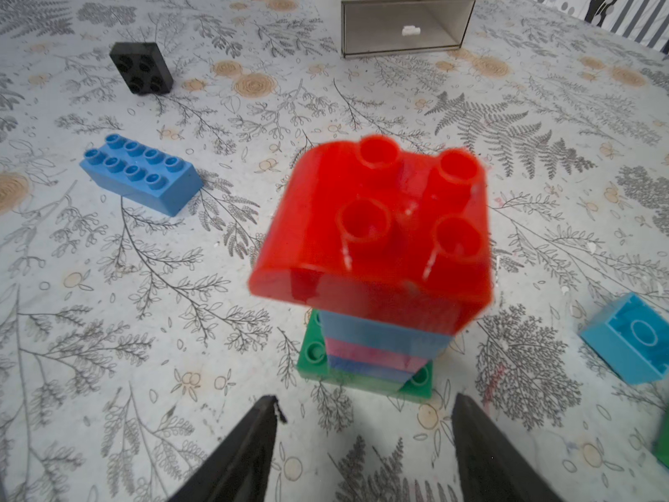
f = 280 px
For a time-of-flight sensor at the lens, would the black brick @ (142, 67) or the red brick @ (375, 225) return its echo later? Answer the red brick @ (375, 225) or the black brick @ (142, 67).
Answer: the black brick
If the image were flipped horizontally, which would be further left, the red brick @ (375, 225) or the black brick @ (142, 67)?
Answer: the red brick
Taking the top-left corner as the origin, which would have the minimum y pixel coordinate, the black brick @ (142, 67) or the red brick @ (375, 225)?
Answer: the black brick
Suppose a radar at the camera lens pinged once. Would the echo off the black brick @ (142, 67) arrive before the echo off the red brick @ (375, 225)?
Answer: no
Suppose the image is a map with north at the bottom. Is the black brick @ (142, 67) north of the red brick @ (375, 225)?
Answer: no
After rotating the image 360 degrees, is the red brick @ (375, 225) on the right or left of the black brick @ (142, 67)?
Answer: right
